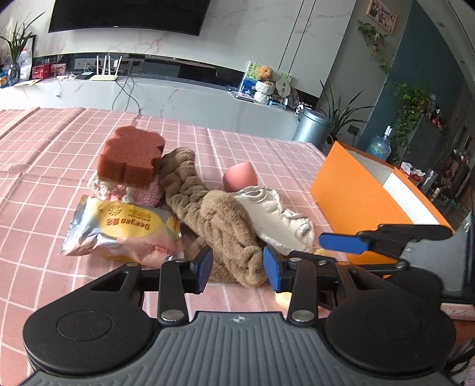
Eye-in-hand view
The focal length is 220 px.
Prompt: The grey bin at pixel x=312, y=129 stays put while the brown sponge is moved to it. Is that move closer to the camera or farther from the camera?
Response: farther

Prompt: Is the 1.2 inches opening of the gripper too small for the pink egg-shaped puff? Answer yes or no.
Response: Yes.

Prompt: Which way, left or right, should the grey bin at pixel x=312, y=129 be dragged across the image to reach the brown sponge?
Response: left

Prompt: The brown sponge doesn't move. Which way, right or left, does the pink egg-shaped puff need to travel in the image to reach it?
Response: left

Prompt: Measured from the camera's view, what's the offset of the grey bin at pixel x=312, y=129 from the snack packet at pixel x=125, y=229 in left/right, up/down and forward/back? Answer in inches.
Response: right: 24.5, then up: 20.0, then forward: 49.2

Prompt: So to get the grey bin at pixel x=312, y=129 to the pink egg-shaped puff, are we moving it closer to the camera or farther from the camera?
Response: closer

Prompt: Which direction in the image, down or up, should the brown sponge be moved toward the snack packet?
Response: down

